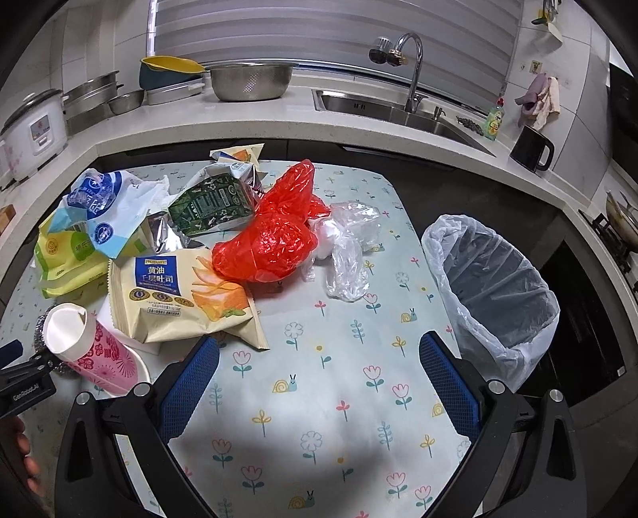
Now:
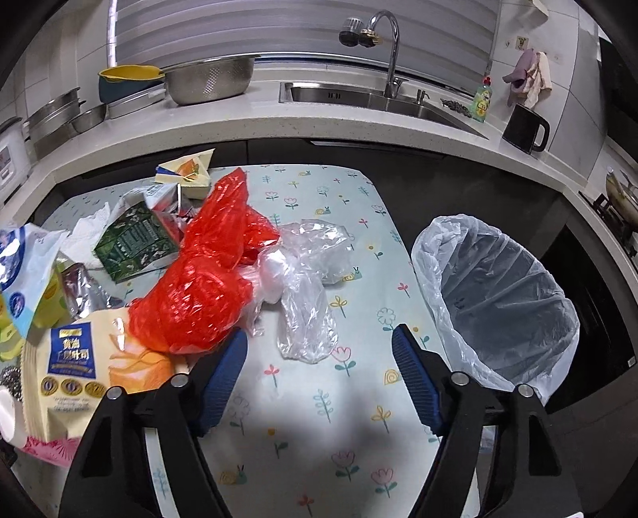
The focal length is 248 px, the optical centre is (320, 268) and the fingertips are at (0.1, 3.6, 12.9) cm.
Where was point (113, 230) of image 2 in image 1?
[189, 194]
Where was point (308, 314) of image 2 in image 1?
[350, 265]
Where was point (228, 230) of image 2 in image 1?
[301, 200]
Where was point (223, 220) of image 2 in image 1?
[298, 192]
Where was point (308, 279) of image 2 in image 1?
[351, 241]
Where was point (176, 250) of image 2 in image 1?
[246, 214]
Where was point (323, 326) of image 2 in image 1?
[359, 276]
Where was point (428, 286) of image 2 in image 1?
[433, 261]
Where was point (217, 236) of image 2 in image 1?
[292, 203]
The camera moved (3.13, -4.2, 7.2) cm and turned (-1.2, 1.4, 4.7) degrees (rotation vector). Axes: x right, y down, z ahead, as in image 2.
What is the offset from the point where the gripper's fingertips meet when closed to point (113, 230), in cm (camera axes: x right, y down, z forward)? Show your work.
Same point in image 1: (189, 194)
Lens distortion: too large to triangulate
Depth by eye ≈ 16.6 cm
Right of the camera ≈ -19.1 cm
Down from the camera ≈ -3.4 cm
Offset = (right, down, depth) − fingertips = (-19.1, -3.4, 16.6) − (0.1, 3.6, 12.9) = (-19.2, -7.0, 3.7) cm
If I closed now, would that point be between the fingertips? no
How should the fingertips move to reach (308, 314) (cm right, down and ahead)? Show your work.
Same point in image 1: (350, 265)
Lens distortion: small
Without the rotation = (350, 265) rotated by (1.2, -1.4, -4.7) degrees = (343, 258)
Disparity in y = 258 − 314 = -56 px
Pixels from centre = 258 − 268 = -10 px
Depth = (focal length × move down − pixels from centre × move ahead) ÷ disparity = (248 × (-4.2) − (-10) × 7.2) ÷ (-56) = (-1041.6 − (-72)) ÷ (-56) = -969.6 ÷ (-56) = 17.3 cm
Right of the camera = (x − centre x) × depth ÷ focal length = (308 − 320) × 17.3 ÷ 248 = -0.8 cm
Down from the camera = (y − centre y) × depth ÷ focal length = (314 − 268) × 17.3 ÷ 248 = 3.2 cm
Offset = (right, down, depth) − fingertips = (-0.8, 3.2, 17.3) − (0.1, 3.6, 12.9) = (-0.9, -0.4, 4.4) cm
If I closed now, would that point be between the fingertips? no
